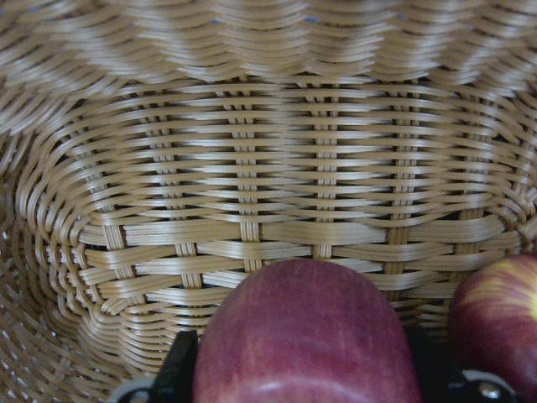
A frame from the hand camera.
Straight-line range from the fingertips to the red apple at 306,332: 5 centimetres.
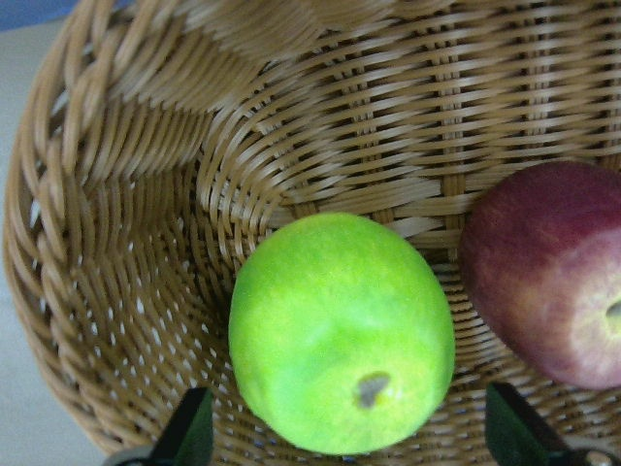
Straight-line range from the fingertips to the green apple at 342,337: 3 centimetres.
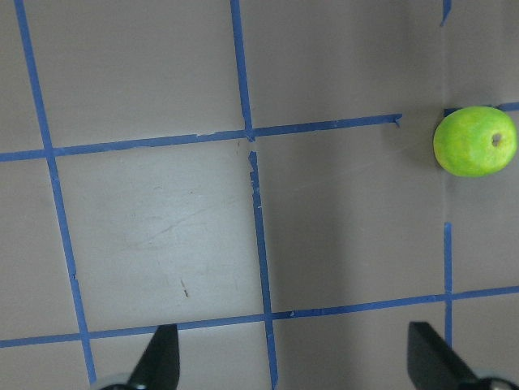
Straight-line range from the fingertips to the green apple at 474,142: 34 centimetres.
